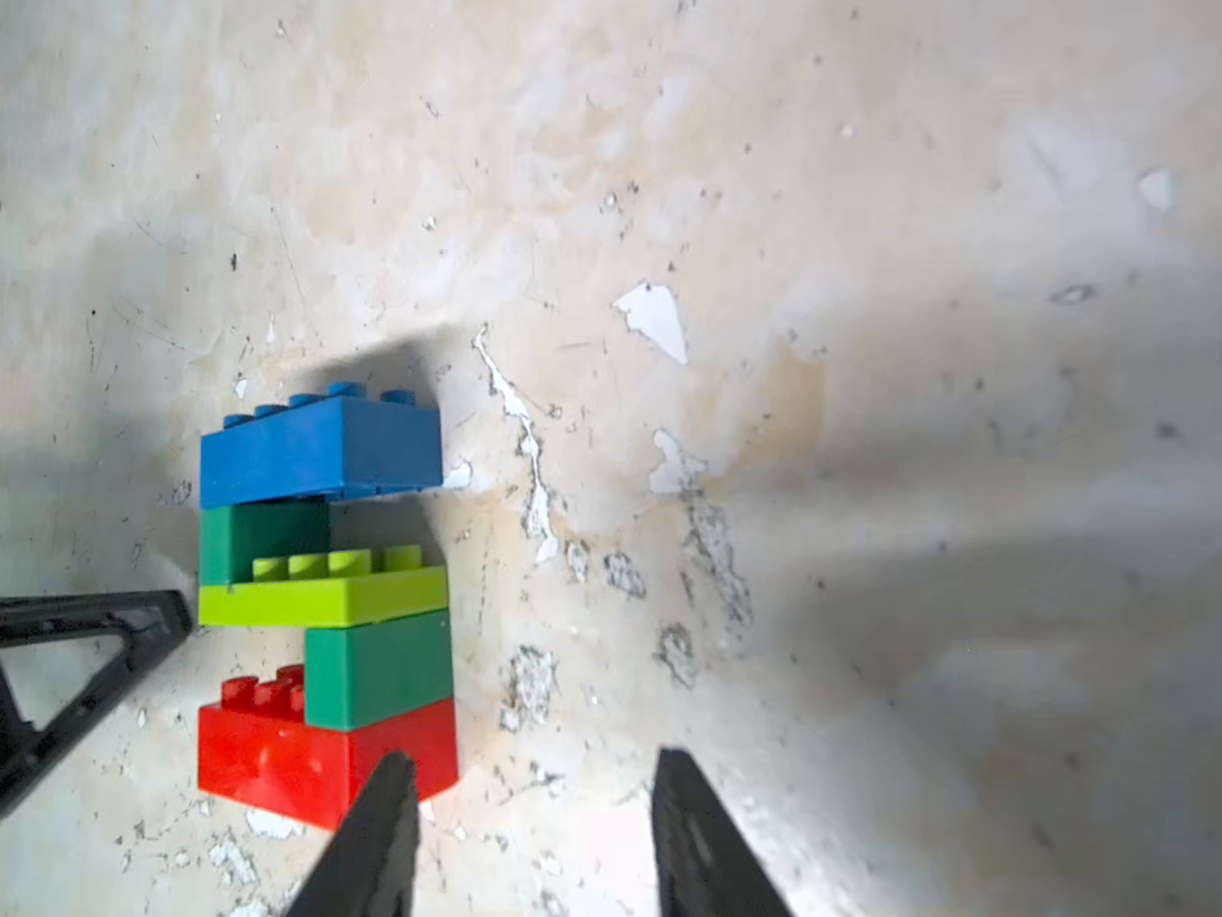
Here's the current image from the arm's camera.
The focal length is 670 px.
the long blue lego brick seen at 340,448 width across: 2.1cm
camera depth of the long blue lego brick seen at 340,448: 14.6cm
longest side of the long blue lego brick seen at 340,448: 6.4cm
